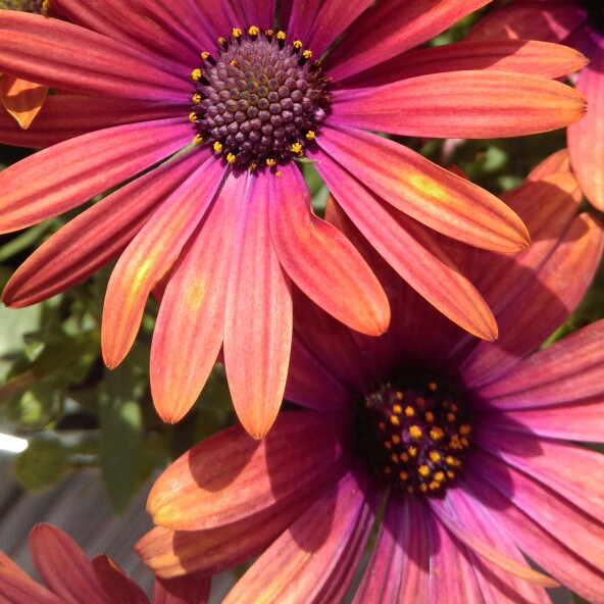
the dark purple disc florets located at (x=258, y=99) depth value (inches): 5.1
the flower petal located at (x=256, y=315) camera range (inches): 4.5
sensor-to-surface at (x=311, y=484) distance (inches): 5.1
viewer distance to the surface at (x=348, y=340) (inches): 5.1
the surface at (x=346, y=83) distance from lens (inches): 5.0
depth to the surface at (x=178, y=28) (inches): 4.8
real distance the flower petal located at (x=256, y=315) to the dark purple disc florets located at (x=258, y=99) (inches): 1.2
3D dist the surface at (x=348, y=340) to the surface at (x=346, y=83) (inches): 1.1
